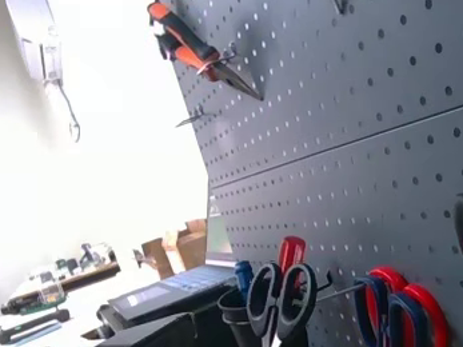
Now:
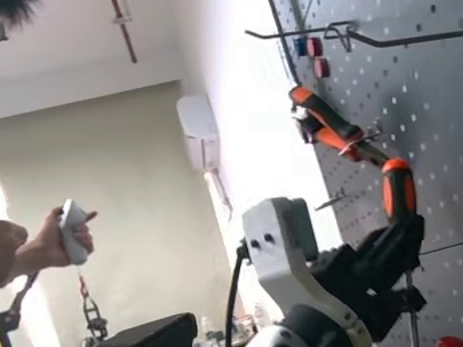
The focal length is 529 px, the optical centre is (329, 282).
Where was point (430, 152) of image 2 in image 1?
[276, 77]
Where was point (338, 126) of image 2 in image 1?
[195, 45]
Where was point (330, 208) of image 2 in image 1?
[189, 126]
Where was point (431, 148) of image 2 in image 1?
[277, 73]
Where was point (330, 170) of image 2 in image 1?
[189, 88]
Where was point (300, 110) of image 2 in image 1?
[158, 25]
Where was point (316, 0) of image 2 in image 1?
out of view
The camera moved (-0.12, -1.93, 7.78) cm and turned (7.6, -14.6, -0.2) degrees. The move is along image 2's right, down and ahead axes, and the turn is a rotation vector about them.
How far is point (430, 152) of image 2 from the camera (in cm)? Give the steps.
Match in image 1: (276, 77)
Lens distortion: small
With the camera's turn undone = (276, 77) rotated by (-7.6, 14.6, 0.2) degrees = (412, 153)
Shift in x = 412 - 430 = -18 px
Pixels from centre = 412 - 329 = 83 px
Depth = (focal length * move right - pixels from centre * move ahead) / shift = (529 * (-0.12) - 83 * 7.78) / (-18) = (-63.48 - 645.74) / (-18) = -709.22 / (-18) = 39.4 cm
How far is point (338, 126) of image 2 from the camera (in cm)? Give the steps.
Match in image 1: (195, 45)
Lens distortion: small
With the camera's turn undone = (195, 45) rotated by (-7.6, 14.6, 0.2) degrees = (336, 131)
Shift in y = 131 - 126 = 5 px, too small to triangulate
Depth ~ 49.4 cm
